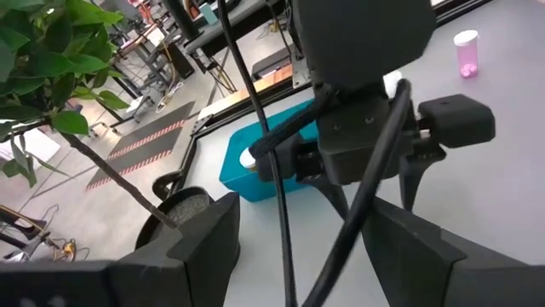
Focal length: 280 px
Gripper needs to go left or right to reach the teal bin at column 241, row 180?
left
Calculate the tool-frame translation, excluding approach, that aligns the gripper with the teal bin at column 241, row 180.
left: 6.0 cm, down: 11.7 cm
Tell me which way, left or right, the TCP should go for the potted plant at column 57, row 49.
left
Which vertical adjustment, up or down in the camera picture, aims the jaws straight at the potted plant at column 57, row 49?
up
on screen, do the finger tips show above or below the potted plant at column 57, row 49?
below
